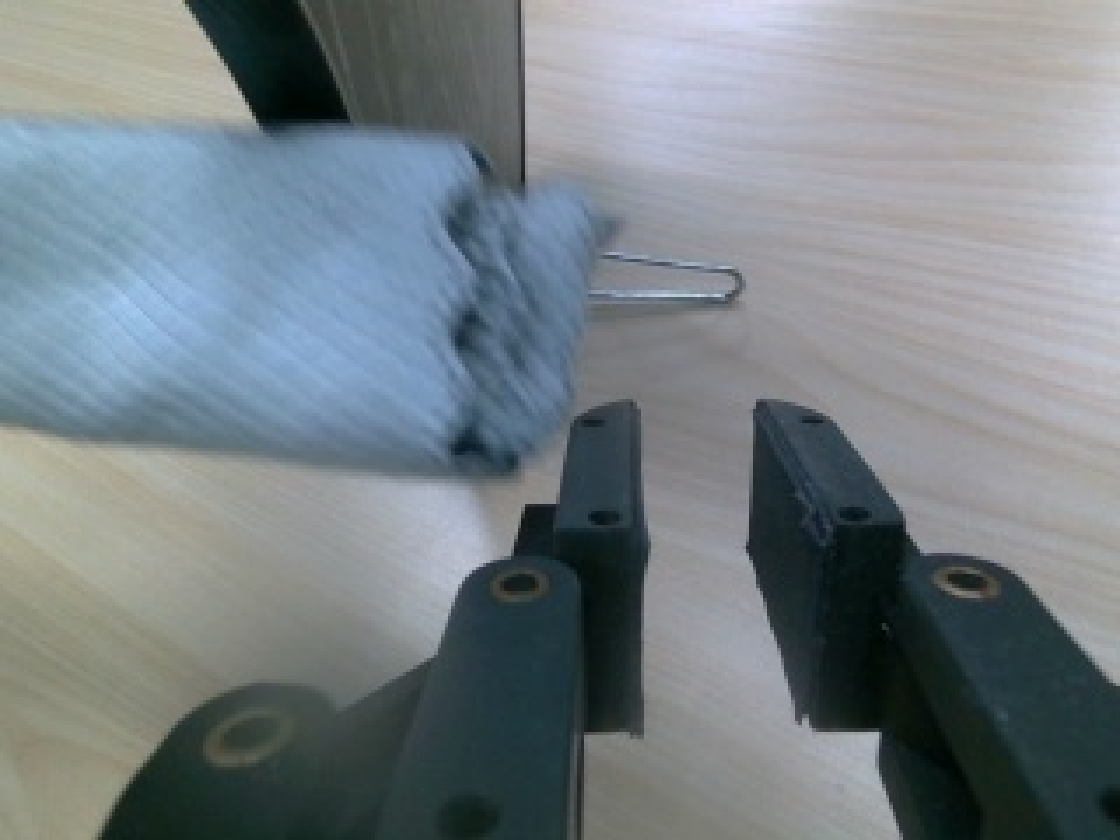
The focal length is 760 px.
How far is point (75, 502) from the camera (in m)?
0.230
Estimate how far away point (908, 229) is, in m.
0.242
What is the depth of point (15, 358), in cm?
9.4
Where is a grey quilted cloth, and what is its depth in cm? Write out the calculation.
Pixel: (281, 292)
Opposite edges: (215, 448), (248, 134)
Apparent span = sqrt((248 - 215)^2 + (448 - 134)^2) = 316 px
Physical span: about 4.2 cm
Depth = focal length * physical span / apparent span = 760 * 4.2 / 316 = 10.1 cm
